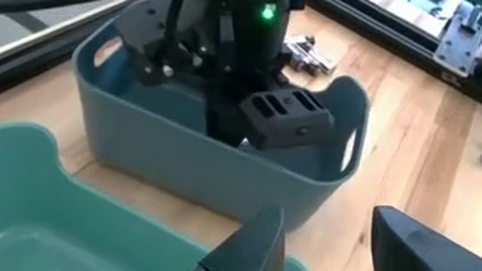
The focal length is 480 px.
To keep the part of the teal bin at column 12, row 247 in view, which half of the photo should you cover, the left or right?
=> right
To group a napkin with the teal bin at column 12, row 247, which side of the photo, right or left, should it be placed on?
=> left
